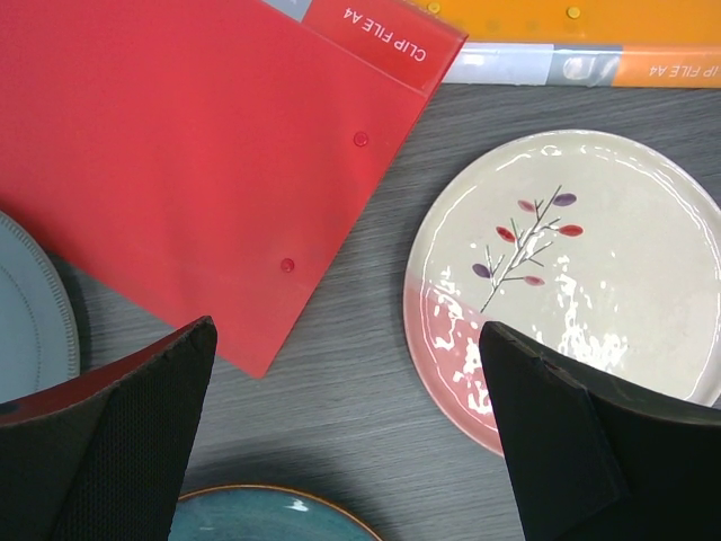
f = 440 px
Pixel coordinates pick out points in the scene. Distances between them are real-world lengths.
- point (181, 290) ↔ point (61, 371) distance: 8.5 cm
- point (105, 404) ↔ point (178, 399) distance: 3.6 cm
- point (664, 129) ↔ point (121, 384) distance: 33.1 cm
- depth reading for point (121, 384): 8.9 cm
- distance camera to point (181, 290): 27.8 cm
